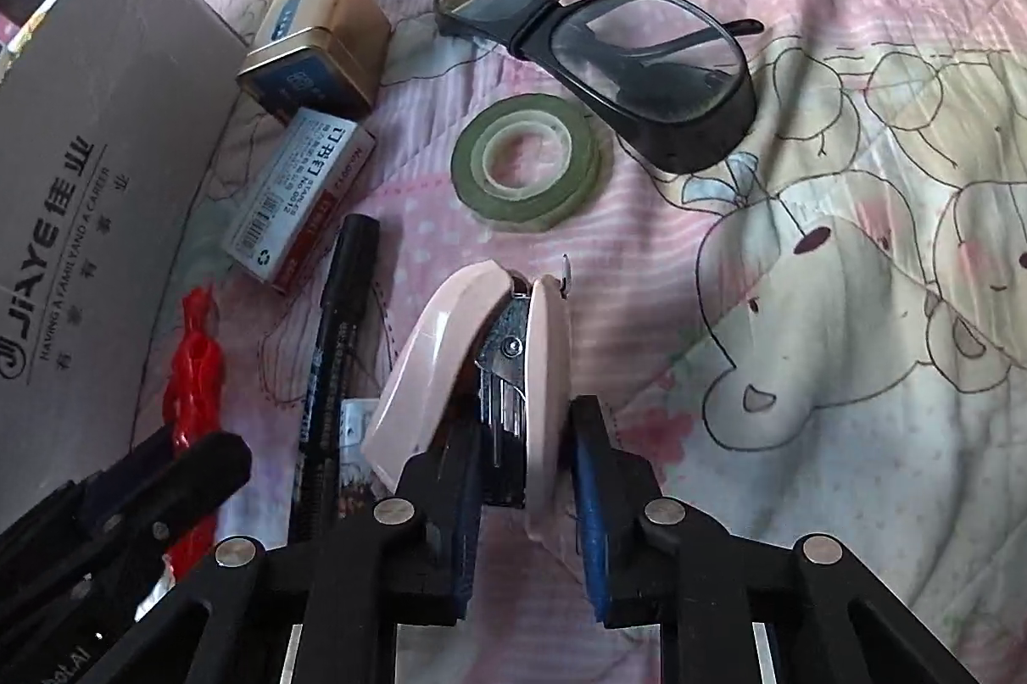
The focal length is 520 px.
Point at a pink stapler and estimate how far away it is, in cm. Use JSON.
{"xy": [488, 347], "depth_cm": 11.0}
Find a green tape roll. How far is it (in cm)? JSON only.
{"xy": [539, 206], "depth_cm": 15.9}
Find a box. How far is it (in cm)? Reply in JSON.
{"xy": [276, 240], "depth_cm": 17.7}
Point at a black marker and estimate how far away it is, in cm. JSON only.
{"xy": [356, 247], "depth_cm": 17.0}
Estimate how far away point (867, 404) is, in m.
0.113
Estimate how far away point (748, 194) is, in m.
0.143
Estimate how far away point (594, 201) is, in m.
0.159
